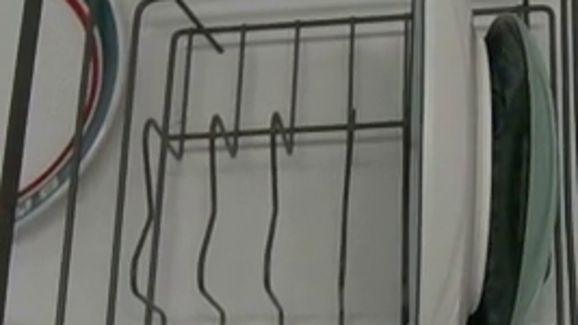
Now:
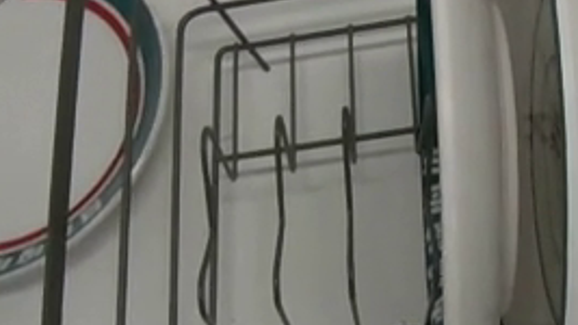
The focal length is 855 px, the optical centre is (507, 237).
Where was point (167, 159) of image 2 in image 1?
[118, 136]
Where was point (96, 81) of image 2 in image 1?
[55, 60]
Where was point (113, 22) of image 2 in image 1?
[73, 2]
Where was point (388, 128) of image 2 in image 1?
[326, 124]
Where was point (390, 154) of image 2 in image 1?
[326, 145]
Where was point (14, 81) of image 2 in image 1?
out of view
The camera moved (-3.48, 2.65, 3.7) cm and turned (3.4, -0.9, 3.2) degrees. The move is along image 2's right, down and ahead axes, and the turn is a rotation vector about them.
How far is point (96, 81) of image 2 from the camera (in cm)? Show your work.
Match in image 1: (55, 60)
Lens distortion: small
With the camera's turn undone = (55, 60) rotated by (-3.4, 0.9, -3.2) degrees = (69, 138)
Shift in y = 138 − 81 = 57 px
Pixels from centre = 138 − 237 = -99 px
Depth = (focal length × move down − pixels from centre × move ahead) ÷ shift = (855 × 2.65 − (-99) × 3.7) ÷ 57 = (2265.75 − (-366.3)) ÷ 57 = 2632.05 ÷ 57 = 46.2 cm
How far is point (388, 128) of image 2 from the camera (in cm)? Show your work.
Match in image 1: (326, 124)
Lens distortion: small
With the camera's turn undone = (326, 124) rotated by (-3.4, 0.9, -3.2) degrees = (336, 185)
Shift in y = 185 − 128 = 57 px
Pixels from centre = 185 − 237 = -52 px
Depth = (focal length × move down − pixels from centre × move ahead) ÷ shift = (855 × 2.65 − (-52) × 3.7) ÷ 57 = (2265.75 − (-192.4)) ÷ 57 = 2458.15 ÷ 57 = 43.1 cm
